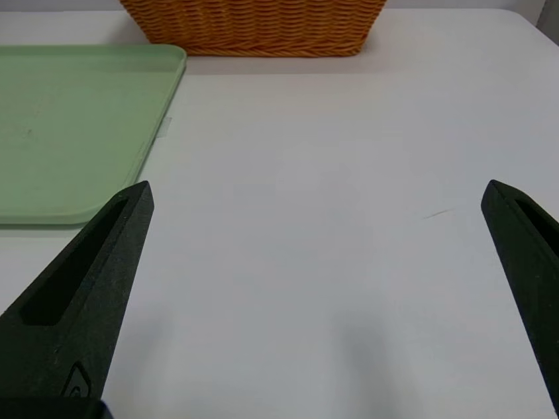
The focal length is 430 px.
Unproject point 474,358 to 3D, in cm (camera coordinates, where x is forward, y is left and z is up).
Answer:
(19.8, -9.0, -6.9)

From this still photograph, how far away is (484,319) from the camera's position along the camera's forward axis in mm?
213

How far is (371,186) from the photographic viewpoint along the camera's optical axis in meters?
0.293

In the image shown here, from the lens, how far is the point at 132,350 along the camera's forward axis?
20.3 cm

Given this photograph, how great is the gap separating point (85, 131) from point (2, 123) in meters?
0.077

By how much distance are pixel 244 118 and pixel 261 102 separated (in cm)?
3.2

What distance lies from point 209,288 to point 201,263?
0.062 ft

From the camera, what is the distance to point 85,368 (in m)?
0.076

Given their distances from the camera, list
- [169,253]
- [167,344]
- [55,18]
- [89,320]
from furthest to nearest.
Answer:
[55,18] > [169,253] > [167,344] > [89,320]

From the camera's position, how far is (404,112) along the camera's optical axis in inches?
14.39

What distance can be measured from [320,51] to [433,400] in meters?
0.359

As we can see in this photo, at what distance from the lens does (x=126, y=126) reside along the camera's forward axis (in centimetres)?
35.1

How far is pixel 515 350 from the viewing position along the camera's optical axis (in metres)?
0.201

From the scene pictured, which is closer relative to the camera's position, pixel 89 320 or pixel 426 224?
pixel 89 320

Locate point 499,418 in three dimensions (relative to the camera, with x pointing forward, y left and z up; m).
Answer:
(0.177, -0.092, -0.087)

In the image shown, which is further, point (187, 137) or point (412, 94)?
point (412, 94)

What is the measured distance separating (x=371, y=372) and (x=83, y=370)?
148mm

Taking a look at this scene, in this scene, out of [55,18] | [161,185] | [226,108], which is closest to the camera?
[161,185]

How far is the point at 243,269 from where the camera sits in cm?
24.0

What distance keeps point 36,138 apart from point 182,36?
182 millimetres

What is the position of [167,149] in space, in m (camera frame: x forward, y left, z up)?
(0.329, 0.086, 0.046)

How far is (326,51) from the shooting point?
1.458 ft

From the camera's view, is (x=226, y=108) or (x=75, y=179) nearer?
(x=75, y=179)
